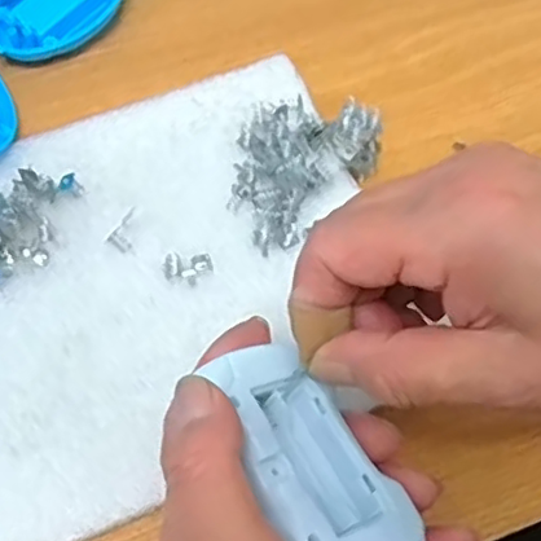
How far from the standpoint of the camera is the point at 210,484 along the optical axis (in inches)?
7.86

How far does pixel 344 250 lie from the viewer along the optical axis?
21.5cm

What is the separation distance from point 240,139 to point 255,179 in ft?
0.092

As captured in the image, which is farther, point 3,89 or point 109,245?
point 3,89

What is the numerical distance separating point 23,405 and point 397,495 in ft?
0.490

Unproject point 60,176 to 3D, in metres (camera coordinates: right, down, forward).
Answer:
(-0.098, -0.044, 0.350)

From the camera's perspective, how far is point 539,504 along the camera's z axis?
11.51 inches

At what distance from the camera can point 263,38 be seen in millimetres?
416

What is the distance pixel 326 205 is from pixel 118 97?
0.129 metres

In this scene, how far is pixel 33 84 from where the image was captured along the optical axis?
0.392m

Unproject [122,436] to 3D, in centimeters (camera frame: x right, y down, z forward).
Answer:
(-5.7, 6.4, 28.8)

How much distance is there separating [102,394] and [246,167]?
125 mm

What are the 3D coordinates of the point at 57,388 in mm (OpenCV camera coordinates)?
(-85, 47, 297)

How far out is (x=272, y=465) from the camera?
228 millimetres

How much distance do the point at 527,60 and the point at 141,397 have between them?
275 mm

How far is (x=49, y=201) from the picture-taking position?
34.0 centimetres

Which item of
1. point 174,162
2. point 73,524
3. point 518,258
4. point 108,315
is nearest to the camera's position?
point 518,258

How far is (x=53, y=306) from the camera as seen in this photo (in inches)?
12.49

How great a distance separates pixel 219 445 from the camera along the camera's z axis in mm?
210

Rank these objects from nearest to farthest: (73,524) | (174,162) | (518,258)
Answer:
(518,258) → (73,524) → (174,162)

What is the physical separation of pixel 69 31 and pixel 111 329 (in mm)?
171

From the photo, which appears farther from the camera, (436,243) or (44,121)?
(44,121)

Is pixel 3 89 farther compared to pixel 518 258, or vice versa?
pixel 3 89
